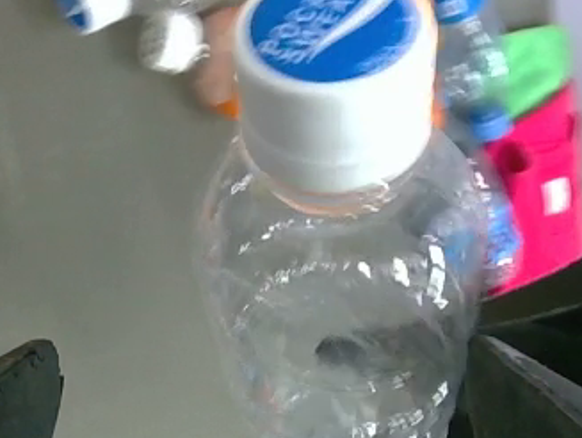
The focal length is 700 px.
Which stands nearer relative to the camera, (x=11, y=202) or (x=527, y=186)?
(x=11, y=202)

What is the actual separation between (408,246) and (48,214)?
26.3 centimetres

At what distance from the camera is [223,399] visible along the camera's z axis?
446mm

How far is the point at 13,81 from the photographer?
0.339 m

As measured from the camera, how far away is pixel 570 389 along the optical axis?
4.36 inches

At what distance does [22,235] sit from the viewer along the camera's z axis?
346 millimetres

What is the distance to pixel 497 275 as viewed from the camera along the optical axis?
55.9 centimetres

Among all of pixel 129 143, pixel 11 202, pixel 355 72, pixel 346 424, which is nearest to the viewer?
pixel 355 72

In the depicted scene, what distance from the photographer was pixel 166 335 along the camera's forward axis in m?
0.412

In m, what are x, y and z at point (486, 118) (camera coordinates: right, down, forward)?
(0.160, -0.082, 0.585)

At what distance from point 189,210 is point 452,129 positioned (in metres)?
0.251

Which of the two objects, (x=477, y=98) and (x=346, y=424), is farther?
(x=477, y=98)

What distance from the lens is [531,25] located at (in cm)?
70.9

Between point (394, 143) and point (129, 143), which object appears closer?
point (394, 143)

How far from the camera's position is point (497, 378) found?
12.8 cm

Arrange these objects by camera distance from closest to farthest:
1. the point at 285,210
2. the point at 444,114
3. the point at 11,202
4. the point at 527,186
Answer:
the point at 285,210 < the point at 11,202 < the point at 444,114 < the point at 527,186

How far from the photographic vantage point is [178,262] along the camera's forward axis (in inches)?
16.38

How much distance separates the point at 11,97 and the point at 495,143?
407mm

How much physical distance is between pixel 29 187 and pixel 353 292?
252 millimetres

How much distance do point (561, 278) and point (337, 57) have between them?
143mm

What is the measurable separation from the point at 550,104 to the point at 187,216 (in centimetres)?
42.9

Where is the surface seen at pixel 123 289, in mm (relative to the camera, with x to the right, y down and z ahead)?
(-95, 40, 390)

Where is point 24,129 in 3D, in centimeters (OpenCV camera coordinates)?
(-13.4, -4.5, 34.5)
